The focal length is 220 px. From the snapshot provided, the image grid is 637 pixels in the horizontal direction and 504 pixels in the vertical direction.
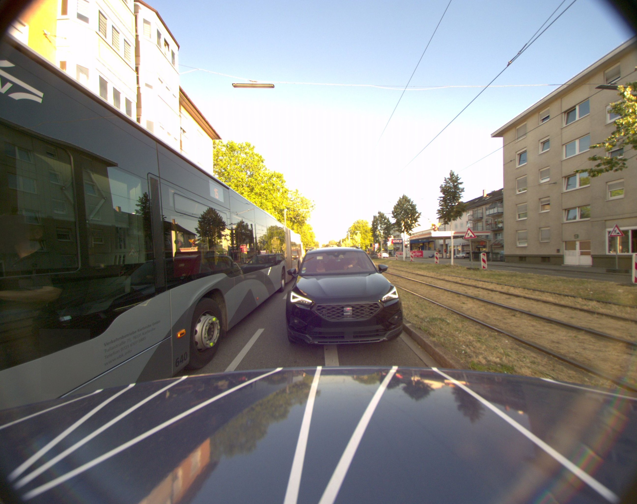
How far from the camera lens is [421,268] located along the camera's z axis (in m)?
18.8

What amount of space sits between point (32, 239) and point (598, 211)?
27.0 metres

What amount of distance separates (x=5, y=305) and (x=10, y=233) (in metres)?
0.58

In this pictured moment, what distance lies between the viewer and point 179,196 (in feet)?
8.72

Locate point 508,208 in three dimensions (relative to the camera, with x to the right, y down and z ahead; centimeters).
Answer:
(2040, -499, 2420)

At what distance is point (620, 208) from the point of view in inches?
598

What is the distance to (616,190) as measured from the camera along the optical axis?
15.5 meters

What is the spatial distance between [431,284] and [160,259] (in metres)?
10.9

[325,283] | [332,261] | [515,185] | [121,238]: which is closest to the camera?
[121,238]

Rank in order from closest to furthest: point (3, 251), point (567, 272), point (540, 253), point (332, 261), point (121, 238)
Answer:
point (3, 251) → point (121, 238) → point (332, 261) → point (567, 272) → point (540, 253)

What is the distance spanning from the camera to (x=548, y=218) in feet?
65.5

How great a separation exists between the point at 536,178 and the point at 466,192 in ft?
35.0

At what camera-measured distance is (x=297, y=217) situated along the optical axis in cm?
5442

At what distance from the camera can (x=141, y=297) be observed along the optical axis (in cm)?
202

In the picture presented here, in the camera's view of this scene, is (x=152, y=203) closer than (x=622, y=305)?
Yes

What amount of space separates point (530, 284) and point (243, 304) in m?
12.0

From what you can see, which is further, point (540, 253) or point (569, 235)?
point (540, 253)

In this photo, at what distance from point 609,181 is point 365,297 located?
79.2 feet

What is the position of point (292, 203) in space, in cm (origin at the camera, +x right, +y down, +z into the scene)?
(-572, -1059, 4700)

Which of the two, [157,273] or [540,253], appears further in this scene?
[540,253]

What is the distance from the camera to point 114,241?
6.06 ft

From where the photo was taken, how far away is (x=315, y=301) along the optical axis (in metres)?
3.21

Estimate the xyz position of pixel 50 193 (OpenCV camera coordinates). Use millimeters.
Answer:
(-1692, -385, 1406)
